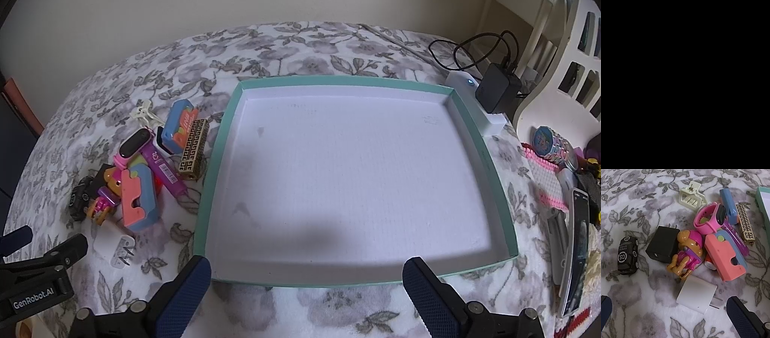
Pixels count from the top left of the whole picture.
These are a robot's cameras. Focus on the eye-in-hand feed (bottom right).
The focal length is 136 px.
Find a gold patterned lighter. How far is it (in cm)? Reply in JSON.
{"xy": [745, 222], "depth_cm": 20.1}
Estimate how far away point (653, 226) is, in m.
0.252
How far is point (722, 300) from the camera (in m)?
0.177
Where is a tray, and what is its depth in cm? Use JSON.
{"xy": [769, 230], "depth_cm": 18.0}
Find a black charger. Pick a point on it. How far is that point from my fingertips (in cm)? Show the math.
Where the fingertips would meet: pixel (668, 293), depth ≈ 13.1 cm
Black charger: pixel (662, 244), depth ≈ 20.2 cm
Forward = object depth - fingertip depth = 20.2 - 13.1 = 7.1 cm
Right of the fingertips ≈ -0.9 cm
Down from the fingertips ≈ -5.6 cm
Straight-line distance = √(forward² + right² + down²) = √(7.1² + (-0.9)² + (-5.6)²) = 9.1 cm
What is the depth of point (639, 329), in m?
0.183
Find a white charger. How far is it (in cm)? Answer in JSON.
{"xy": [696, 297], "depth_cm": 16.4}
